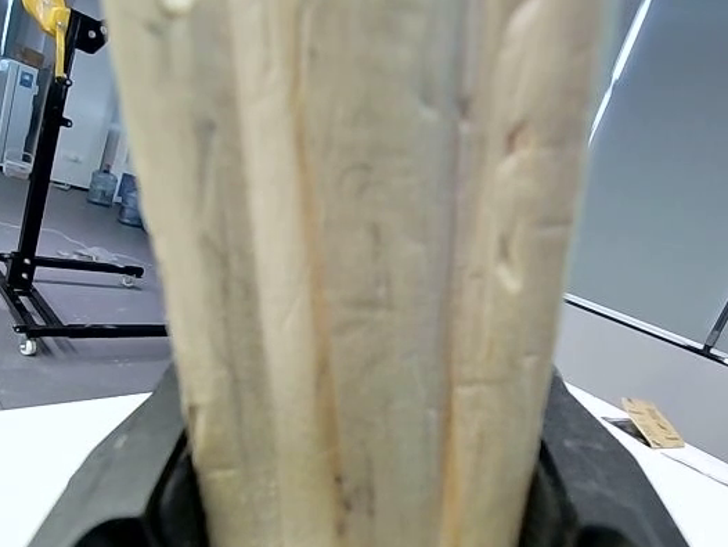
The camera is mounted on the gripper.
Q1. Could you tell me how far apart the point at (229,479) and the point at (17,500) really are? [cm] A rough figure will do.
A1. 40 centimeters

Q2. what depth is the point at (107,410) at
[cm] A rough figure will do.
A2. 46 centimeters

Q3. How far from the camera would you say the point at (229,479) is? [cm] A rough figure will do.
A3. 6 centimeters

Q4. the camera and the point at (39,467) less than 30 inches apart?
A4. yes

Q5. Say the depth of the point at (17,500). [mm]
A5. 324 millimeters

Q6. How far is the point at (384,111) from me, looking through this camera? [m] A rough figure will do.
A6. 0.04 meters

